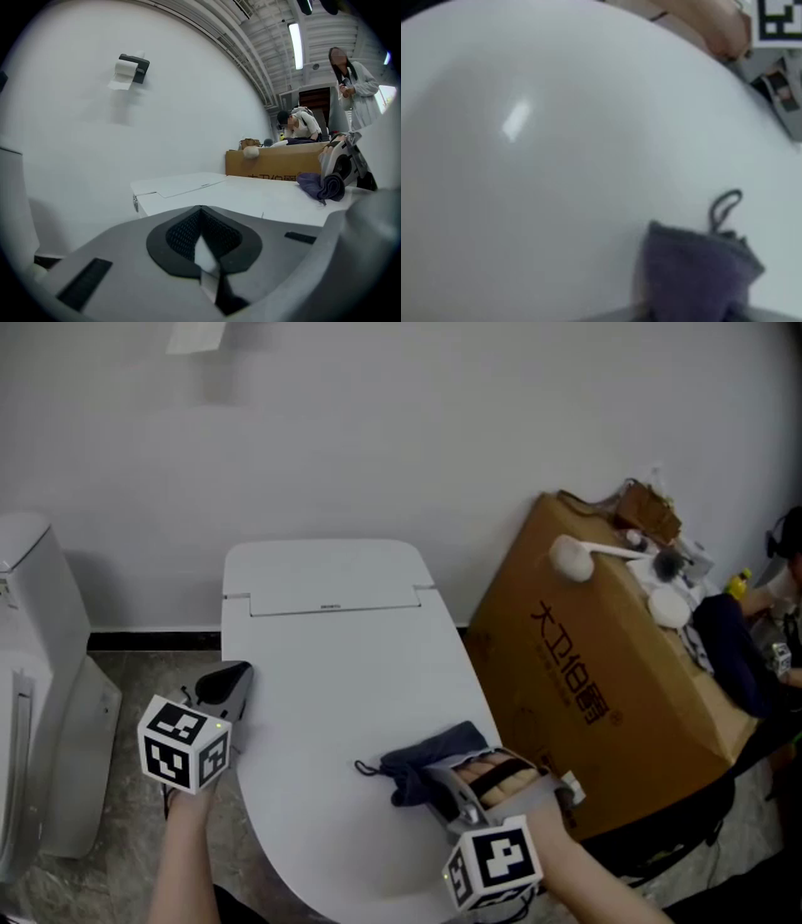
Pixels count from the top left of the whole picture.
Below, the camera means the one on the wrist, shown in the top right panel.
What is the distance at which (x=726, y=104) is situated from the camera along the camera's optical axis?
0.177 m

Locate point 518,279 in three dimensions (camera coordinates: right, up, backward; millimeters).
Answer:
(-37, -46, -87)

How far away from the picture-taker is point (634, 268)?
0.333 ft

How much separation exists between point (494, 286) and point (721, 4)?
0.914 ft

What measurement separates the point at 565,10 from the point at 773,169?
0.743 feet

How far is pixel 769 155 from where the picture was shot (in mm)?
178

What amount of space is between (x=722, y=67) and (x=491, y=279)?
24.7cm

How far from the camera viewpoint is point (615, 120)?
13.1 centimetres

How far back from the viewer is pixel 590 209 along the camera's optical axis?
0.108 m

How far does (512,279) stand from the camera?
3.42 inches

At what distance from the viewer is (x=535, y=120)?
116 mm

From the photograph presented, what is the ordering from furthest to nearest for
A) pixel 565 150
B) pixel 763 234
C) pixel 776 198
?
pixel 776 198 > pixel 763 234 > pixel 565 150

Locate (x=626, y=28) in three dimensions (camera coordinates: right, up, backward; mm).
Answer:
(14, 103, -165)

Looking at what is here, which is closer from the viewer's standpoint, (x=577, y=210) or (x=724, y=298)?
(x=724, y=298)

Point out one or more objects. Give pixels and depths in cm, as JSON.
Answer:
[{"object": "lid", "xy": [510, 191], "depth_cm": 10.0}, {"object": "cloth", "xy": [690, 280], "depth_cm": 8.1}]

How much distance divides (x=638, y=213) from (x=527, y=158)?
6.1cm

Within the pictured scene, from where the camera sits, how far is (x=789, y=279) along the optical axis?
129 mm
